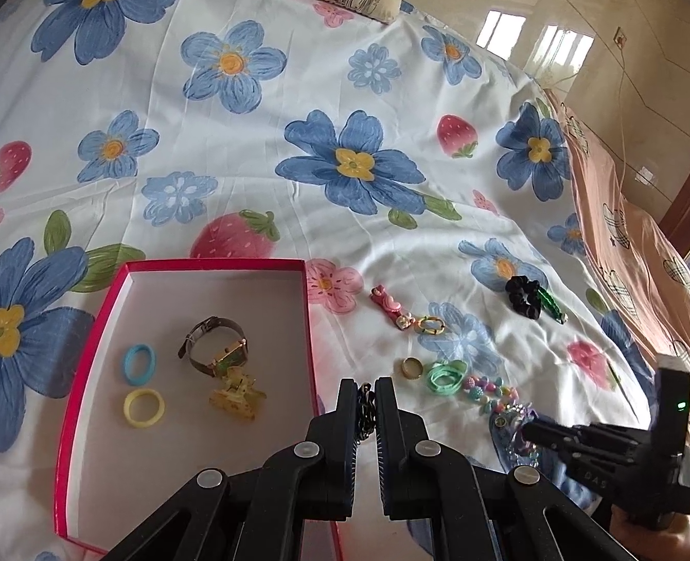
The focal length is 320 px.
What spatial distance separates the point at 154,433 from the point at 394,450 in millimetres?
221

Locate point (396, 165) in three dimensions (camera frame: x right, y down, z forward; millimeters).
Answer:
(99, -229, 595)

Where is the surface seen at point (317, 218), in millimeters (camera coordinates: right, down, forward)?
(-39, -86, 433)

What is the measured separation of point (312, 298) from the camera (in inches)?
13.41

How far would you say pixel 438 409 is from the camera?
266 millimetres

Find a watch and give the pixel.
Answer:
(217, 345)

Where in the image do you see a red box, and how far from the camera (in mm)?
(304, 315), 295 mm

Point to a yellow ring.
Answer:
[143,406]

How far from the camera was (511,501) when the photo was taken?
5.2 cm

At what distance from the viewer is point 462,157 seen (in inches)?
26.69

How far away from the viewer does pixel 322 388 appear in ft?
0.860

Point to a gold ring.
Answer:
(412, 368)

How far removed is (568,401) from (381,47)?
677 millimetres

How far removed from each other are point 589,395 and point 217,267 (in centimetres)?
49.0

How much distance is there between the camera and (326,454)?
0.079m

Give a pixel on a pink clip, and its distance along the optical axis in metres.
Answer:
(387, 305), 0.345 metres

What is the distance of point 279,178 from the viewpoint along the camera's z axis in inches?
18.95

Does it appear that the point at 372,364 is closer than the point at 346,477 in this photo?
No

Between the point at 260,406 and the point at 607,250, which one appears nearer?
the point at 260,406

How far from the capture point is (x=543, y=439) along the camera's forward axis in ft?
0.702

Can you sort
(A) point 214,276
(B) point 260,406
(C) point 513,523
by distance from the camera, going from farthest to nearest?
(A) point 214,276 > (B) point 260,406 > (C) point 513,523

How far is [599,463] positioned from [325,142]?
23.77 inches

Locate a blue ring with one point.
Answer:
(139,363)
